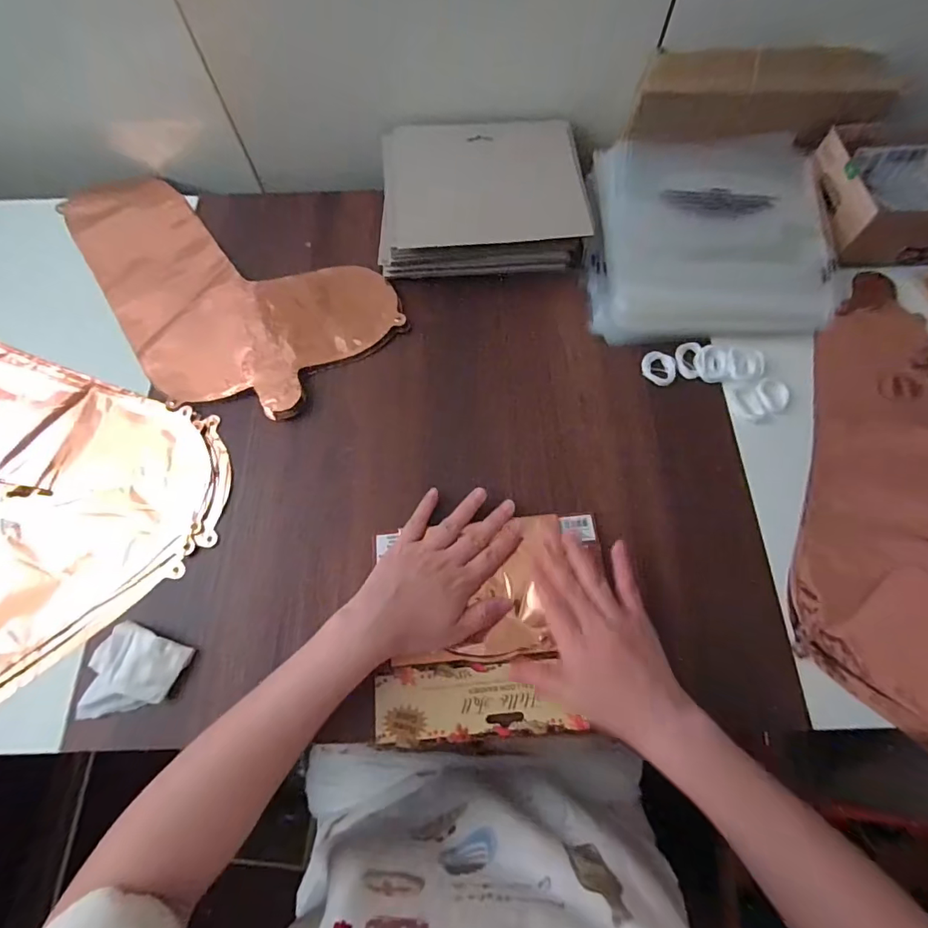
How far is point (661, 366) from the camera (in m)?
0.454
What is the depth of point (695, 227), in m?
0.460
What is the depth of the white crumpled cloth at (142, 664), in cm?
35.2
